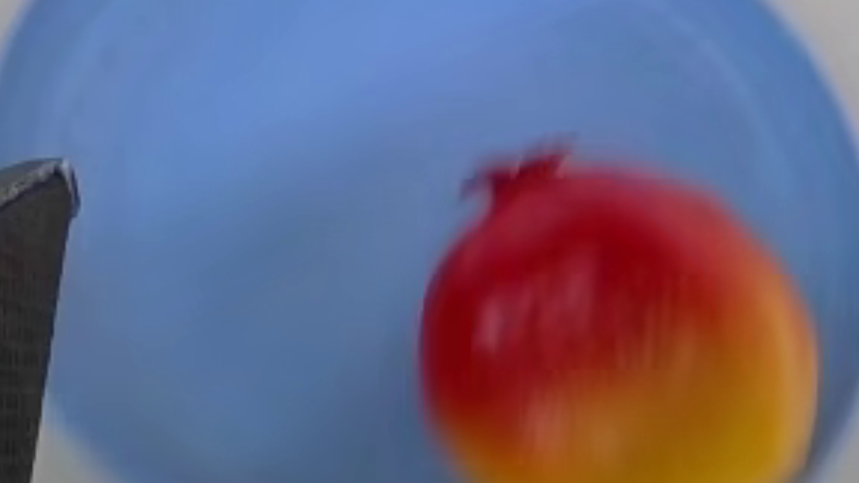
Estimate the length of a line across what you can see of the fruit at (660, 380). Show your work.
Real size: about 6.8 cm
Edge pixels: (424, 333), (816, 412)
Size in the image = sqrt((816 - 424)^2 + (412 - 333)^2) = 400 px
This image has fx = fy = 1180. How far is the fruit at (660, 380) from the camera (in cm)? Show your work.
Distance from the camera = focal length * real size / size in the image = 1180 * 6.8 / 400 = 20.1 cm
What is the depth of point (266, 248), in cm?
25.3
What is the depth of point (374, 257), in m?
0.256
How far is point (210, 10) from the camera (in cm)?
28.5
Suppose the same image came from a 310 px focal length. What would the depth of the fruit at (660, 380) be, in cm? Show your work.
Distance from the camera = focal length * real size / size in the image = 310 * 6.8 / 400 = 5.3 cm
